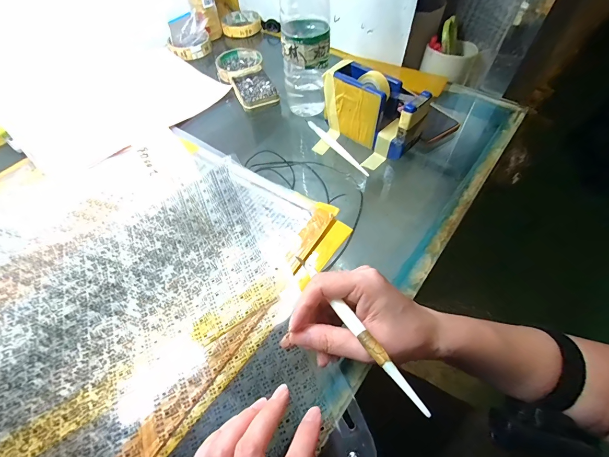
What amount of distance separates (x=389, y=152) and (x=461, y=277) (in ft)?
3.41

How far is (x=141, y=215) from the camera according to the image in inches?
13.72

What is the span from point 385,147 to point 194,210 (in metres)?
0.25

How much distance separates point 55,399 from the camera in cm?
24.6

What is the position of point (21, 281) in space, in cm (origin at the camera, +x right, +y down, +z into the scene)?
(-29.5, 5.5, 31.0)

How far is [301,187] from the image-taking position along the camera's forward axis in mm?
624

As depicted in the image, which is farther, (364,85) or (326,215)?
(364,85)

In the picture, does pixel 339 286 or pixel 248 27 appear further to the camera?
pixel 248 27

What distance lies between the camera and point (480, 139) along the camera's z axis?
532mm

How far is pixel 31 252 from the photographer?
33.0 centimetres

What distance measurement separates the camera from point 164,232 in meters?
0.33

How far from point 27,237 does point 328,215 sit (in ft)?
1.15

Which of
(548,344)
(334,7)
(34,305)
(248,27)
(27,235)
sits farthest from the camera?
(248,27)

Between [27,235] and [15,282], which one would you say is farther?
[27,235]

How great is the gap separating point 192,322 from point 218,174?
16.1 centimetres

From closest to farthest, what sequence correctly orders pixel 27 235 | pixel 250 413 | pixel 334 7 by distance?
pixel 250 413 → pixel 27 235 → pixel 334 7

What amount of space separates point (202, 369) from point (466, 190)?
0.36 m

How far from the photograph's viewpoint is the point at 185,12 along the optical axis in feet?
1.99

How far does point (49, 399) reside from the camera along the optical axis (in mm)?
246

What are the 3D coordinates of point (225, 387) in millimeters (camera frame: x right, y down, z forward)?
(-65, 131, 246)

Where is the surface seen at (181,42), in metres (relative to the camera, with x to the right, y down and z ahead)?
(-0.241, -0.364, 0.581)

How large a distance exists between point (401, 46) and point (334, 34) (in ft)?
0.46

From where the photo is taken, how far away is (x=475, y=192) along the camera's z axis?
1.213 ft
